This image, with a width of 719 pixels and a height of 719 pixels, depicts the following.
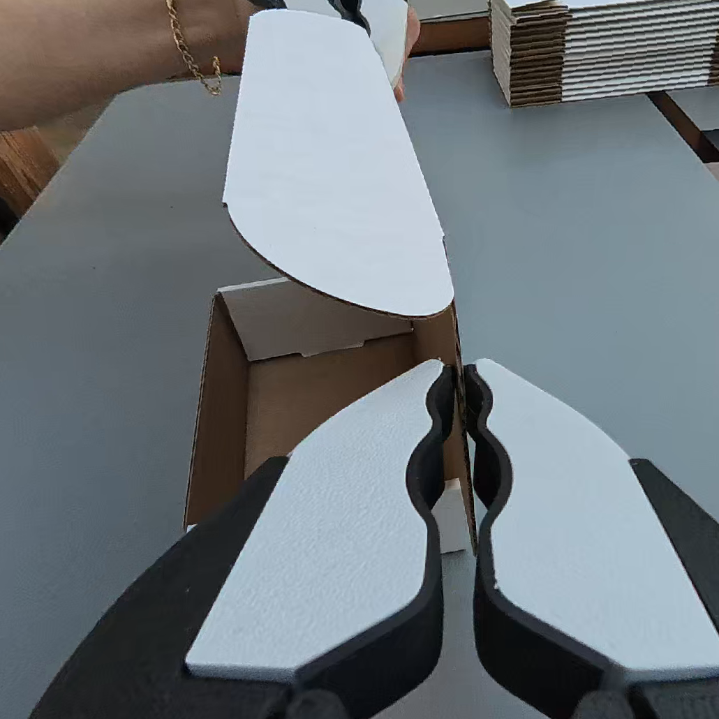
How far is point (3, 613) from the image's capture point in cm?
27.3

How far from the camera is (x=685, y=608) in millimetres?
62

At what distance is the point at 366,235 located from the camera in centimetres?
12.7

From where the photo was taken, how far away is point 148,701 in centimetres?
6.3

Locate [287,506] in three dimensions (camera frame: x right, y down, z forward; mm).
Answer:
(-10, 23, 87)

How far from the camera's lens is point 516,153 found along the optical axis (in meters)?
0.501

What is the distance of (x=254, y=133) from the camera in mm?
153

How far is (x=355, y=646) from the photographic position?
65 mm

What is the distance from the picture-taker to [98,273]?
1.526 feet

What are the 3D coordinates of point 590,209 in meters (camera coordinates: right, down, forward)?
(0.183, -0.114, 0.417)

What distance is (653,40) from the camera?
1.704 ft
